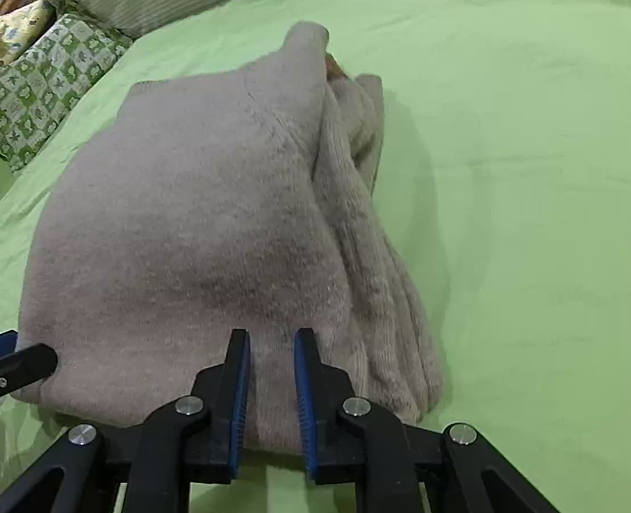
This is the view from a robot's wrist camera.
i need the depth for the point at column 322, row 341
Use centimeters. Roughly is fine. 11 cm.
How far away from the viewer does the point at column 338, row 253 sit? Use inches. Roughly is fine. 5 in.
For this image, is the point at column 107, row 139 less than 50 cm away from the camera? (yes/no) Yes.
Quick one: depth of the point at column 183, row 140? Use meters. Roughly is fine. 0.16 m.
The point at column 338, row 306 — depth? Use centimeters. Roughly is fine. 12 cm.
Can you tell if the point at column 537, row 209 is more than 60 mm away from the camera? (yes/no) Yes.
